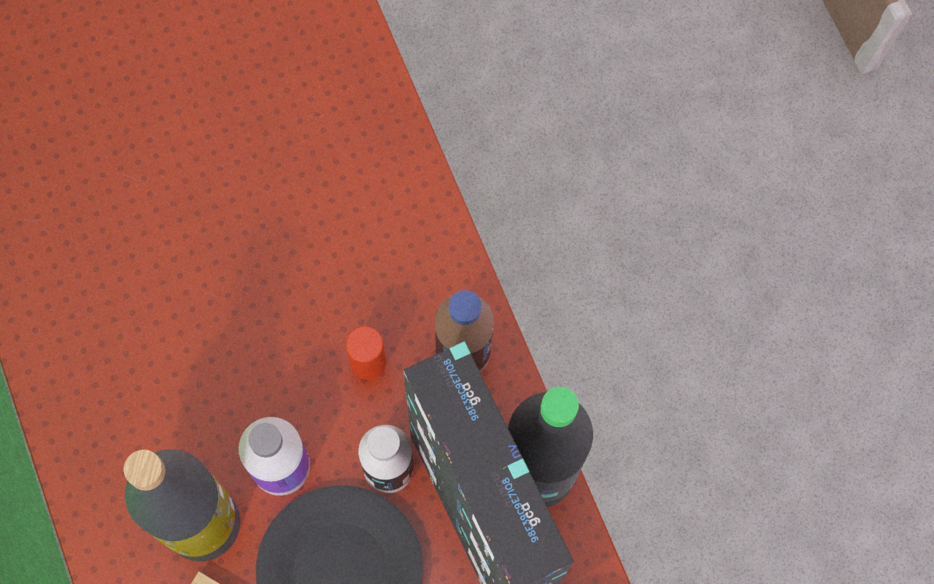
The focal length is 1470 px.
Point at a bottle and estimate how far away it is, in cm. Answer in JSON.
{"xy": [552, 440], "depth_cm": 124.9}
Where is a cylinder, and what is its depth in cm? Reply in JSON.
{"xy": [365, 352], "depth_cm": 143.7}
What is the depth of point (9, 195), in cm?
155.8
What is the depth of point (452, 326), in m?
1.376
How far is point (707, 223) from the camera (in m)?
2.571
